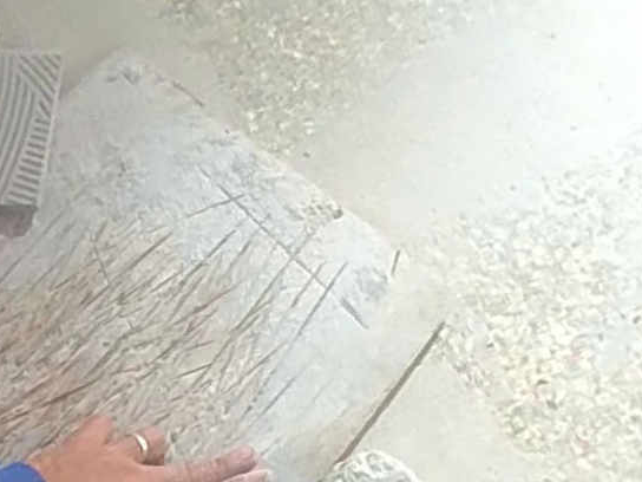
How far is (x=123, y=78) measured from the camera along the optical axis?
2.011ft

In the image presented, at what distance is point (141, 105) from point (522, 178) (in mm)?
307

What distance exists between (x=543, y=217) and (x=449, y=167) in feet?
0.272

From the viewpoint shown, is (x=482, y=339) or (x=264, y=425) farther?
(x=482, y=339)

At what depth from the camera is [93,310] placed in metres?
0.542

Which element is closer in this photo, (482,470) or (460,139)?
(482,470)

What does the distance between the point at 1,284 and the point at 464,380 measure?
1.125 feet

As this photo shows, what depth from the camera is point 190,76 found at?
645 millimetres

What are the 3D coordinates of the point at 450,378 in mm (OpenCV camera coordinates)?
(92, 101, 590)

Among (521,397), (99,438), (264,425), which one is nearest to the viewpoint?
(99,438)

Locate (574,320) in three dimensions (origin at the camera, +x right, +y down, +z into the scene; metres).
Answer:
(0.187, 0.060, 0.623)

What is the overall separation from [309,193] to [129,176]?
0.137 meters

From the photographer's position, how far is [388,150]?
645 millimetres

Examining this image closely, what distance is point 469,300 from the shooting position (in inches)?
24.25

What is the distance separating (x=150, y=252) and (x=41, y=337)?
9.8 centimetres

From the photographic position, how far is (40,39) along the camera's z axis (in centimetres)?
62.3

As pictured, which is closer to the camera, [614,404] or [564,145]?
[614,404]

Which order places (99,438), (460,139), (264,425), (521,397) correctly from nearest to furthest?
(99,438), (264,425), (521,397), (460,139)

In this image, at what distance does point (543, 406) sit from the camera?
596 millimetres

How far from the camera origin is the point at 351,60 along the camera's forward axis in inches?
26.47

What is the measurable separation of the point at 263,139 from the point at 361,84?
95mm

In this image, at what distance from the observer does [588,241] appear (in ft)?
2.126

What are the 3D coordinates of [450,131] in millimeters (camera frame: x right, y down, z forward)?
(101, -87, 657)
